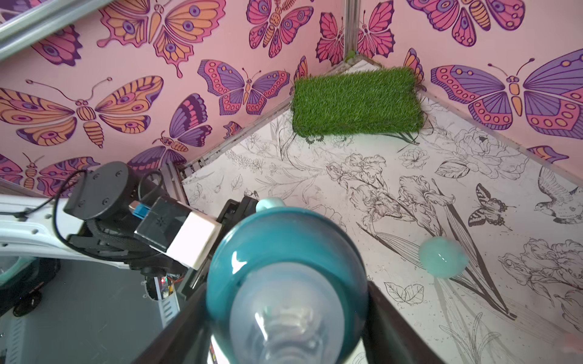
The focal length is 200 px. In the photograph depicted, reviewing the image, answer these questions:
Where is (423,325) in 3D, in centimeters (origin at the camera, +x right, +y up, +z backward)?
(23.6, -23.5, -35.2)

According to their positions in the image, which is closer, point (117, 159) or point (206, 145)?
point (117, 159)

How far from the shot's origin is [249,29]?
0.539 meters

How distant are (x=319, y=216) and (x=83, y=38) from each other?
576 mm

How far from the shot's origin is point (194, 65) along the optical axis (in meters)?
0.524

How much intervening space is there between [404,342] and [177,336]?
0.234 ft

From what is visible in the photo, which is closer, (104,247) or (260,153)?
(104,247)

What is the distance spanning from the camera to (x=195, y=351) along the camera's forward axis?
0.256 feet

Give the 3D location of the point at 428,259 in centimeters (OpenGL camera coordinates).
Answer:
(25.7, -13.6, -36.9)

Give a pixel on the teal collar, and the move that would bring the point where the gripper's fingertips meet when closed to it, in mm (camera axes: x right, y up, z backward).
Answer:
[277, 233], offset (-4, 32, 20)

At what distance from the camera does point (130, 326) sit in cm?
45.5

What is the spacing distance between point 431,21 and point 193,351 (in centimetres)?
70.5

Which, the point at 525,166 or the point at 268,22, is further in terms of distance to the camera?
the point at 268,22

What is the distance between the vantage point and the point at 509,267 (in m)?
0.362

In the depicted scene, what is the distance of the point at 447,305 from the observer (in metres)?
0.356

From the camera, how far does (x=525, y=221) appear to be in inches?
15.28

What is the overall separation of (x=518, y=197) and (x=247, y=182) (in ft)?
1.955

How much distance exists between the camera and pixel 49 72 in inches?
15.77
